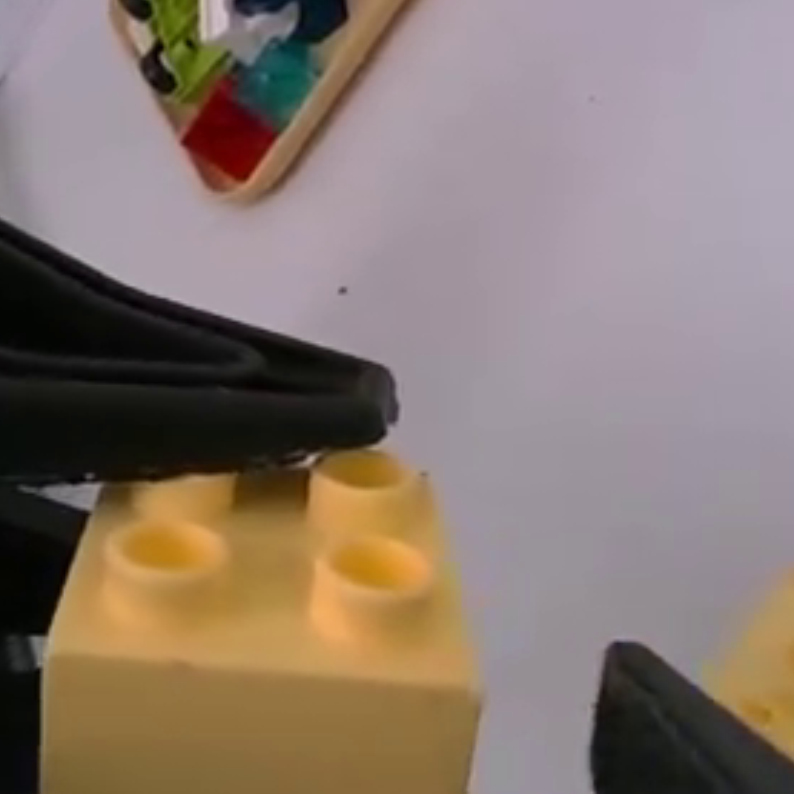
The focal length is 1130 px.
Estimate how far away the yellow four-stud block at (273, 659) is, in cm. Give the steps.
True size ≈ 3.2 cm
Edge pixels: (47, 645), (476, 672)
Size in the image = √((476 − 47)² + (672 − 645)²) = 430 px
Depth = focal length × true size / size in the image = 1130 × 3.2 / 430 = 8.4 cm
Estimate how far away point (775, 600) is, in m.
0.225
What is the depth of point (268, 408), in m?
0.098
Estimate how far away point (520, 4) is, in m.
0.397
